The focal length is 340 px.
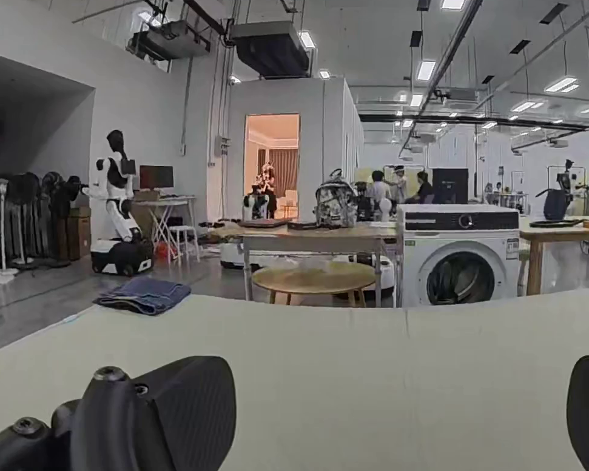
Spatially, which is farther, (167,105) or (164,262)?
(167,105)

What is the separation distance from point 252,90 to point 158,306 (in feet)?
21.159

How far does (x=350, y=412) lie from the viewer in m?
0.574

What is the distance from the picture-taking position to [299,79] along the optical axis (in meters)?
6.437

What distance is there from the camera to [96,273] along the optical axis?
12.212ft

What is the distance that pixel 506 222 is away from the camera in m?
1.442

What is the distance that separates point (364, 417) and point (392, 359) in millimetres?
235

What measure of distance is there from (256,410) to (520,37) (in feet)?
33.321

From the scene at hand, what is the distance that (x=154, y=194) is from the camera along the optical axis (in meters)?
5.194

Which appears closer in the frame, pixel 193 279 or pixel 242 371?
pixel 242 371

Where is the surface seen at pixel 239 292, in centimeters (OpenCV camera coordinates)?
(-53.1, 53.3, 326.1)

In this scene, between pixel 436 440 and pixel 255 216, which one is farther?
pixel 255 216

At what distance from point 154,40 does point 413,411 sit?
6.434m

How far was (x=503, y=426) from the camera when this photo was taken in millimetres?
453

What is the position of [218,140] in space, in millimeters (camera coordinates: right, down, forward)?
(-1537, -1764, 6533)

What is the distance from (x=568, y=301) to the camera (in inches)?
35.18

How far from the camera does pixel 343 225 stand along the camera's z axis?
1.864 metres

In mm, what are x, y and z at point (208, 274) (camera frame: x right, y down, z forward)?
(-987, 450, 3913)

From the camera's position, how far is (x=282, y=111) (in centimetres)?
659.5

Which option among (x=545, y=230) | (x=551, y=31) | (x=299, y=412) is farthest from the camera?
(x=551, y=31)

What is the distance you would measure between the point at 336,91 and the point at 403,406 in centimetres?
660.1

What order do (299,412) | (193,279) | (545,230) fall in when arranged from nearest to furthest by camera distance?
(299,412) → (545,230) → (193,279)

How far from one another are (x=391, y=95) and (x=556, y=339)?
883.6cm
